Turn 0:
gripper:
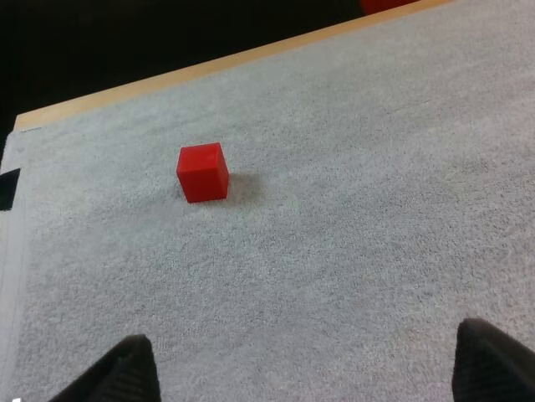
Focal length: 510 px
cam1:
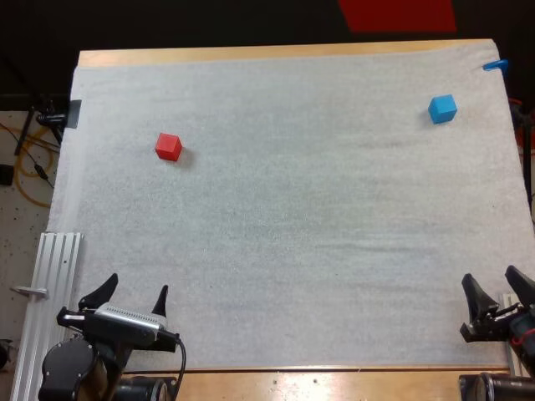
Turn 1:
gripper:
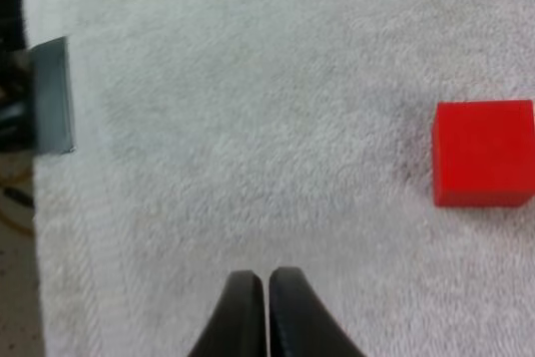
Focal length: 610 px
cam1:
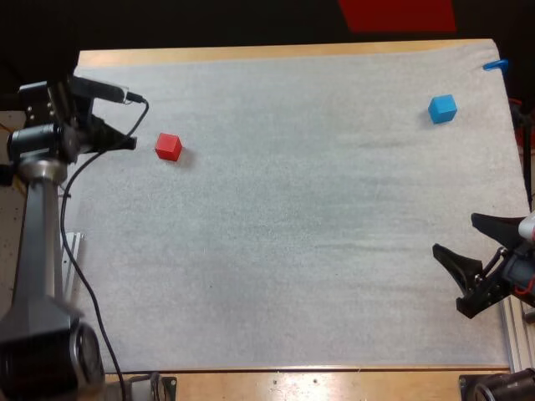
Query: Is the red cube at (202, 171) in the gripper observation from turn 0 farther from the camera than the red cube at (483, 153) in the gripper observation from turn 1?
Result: Yes
